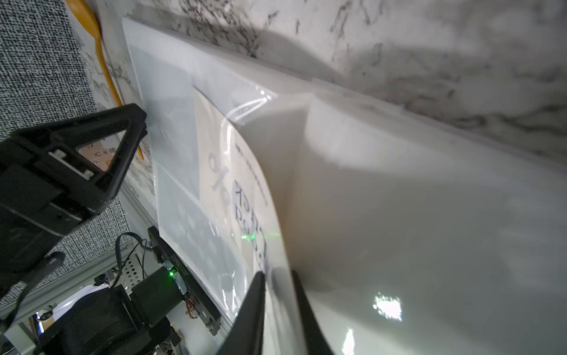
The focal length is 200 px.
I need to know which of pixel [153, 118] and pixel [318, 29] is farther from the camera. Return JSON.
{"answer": "pixel [153, 118]"}

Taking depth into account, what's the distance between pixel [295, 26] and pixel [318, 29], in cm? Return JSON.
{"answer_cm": 1.1}

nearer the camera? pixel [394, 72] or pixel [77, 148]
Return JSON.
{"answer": "pixel [394, 72]"}

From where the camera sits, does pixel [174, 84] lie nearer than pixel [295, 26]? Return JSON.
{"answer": false}

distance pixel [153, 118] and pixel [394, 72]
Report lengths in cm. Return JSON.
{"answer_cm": 18.8}

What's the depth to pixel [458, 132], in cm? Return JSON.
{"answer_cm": 6.1}

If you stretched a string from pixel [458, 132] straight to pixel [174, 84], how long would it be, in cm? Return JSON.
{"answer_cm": 14.9}

